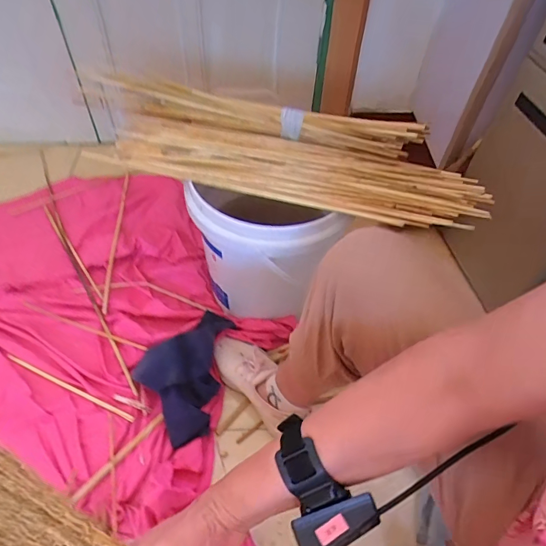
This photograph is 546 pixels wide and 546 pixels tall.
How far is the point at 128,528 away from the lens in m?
0.631

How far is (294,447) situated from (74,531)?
18.8 centimetres

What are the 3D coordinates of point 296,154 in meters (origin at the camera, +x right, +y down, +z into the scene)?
(0.038, -0.189, 0.664)

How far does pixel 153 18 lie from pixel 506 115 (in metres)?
0.820

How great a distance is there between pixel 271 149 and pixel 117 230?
1.520 ft

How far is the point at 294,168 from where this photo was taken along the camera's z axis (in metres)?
0.642

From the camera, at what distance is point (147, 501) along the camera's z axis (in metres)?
0.582

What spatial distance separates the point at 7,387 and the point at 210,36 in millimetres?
915

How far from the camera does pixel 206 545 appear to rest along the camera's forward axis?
0.332 metres

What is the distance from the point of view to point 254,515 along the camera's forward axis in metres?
0.346

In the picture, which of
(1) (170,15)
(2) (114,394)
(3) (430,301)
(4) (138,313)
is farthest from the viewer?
(1) (170,15)

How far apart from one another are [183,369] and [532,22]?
2.721 ft

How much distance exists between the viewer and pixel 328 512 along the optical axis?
326 millimetres

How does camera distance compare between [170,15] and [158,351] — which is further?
[170,15]

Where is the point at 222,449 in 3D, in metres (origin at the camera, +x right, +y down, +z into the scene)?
(-0.088, 0.307, 0.715)

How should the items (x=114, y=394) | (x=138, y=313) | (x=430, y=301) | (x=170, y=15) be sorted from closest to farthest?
(x=430, y=301) < (x=114, y=394) < (x=138, y=313) < (x=170, y=15)

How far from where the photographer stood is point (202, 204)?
0.630 meters

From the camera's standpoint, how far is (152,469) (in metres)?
0.679

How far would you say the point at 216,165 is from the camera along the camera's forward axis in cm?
64.5

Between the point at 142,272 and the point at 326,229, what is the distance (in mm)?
460

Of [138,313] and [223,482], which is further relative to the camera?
[138,313]

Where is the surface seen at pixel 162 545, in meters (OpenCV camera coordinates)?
(-0.085, 0.211, 0.318)

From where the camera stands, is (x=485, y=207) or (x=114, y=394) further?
(x=114, y=394)
